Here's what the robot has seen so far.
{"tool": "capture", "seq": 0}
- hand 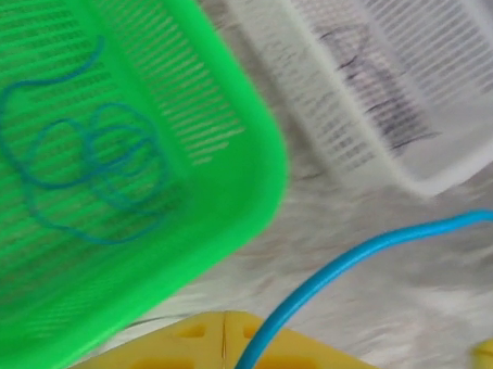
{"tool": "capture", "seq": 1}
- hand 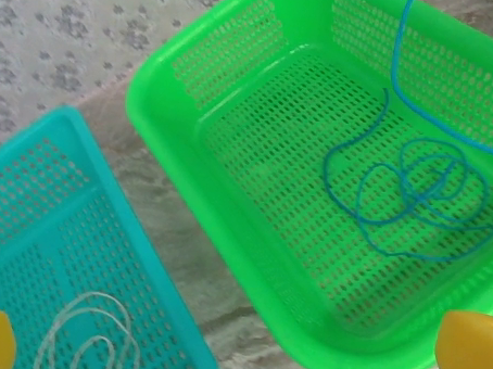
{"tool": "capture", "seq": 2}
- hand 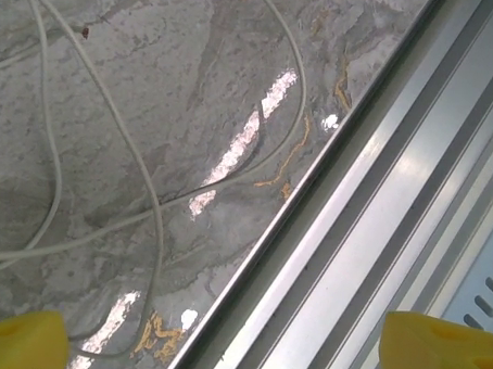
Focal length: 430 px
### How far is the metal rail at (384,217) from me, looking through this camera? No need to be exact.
Its depth is about 19 cm.

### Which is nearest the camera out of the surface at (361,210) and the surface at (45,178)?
The closer one is the surface at (45,178).

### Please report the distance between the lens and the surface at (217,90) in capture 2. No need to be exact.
It's about 15 cm away.

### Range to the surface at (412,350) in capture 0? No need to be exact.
It's 42 cm away.

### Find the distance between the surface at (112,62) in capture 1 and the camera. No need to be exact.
Roughly 59 cm.

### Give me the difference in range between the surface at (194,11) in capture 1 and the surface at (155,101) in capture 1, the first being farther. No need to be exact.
Around 15 cm deeper.

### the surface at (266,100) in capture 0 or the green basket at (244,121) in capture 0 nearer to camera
Closer: the green basket at (244,121) in capture 0

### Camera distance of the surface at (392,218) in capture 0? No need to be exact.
Around 46 cm.

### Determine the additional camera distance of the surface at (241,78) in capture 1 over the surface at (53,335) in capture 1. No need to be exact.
My estimate is 7 cm.

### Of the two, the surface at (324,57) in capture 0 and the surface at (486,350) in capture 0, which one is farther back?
The surface at (324,57) in capture 0.

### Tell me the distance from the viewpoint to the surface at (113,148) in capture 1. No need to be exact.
The surface at (113,148) in capture 1 sits about 54 cm away.

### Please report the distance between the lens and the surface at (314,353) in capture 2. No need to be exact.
Roughly 18 cm.

